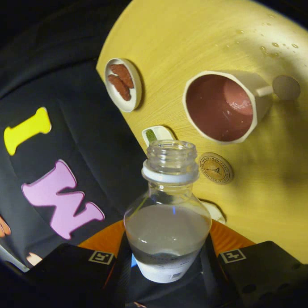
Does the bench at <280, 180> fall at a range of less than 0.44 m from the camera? yes
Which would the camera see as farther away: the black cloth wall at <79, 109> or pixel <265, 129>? the black cloth wall at <79, 109>
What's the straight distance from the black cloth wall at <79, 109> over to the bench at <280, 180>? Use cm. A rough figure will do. 81 cm
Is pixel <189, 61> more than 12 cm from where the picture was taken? yes
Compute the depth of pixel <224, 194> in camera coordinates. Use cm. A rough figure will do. 35 cm
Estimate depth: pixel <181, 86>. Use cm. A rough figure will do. 27 cm
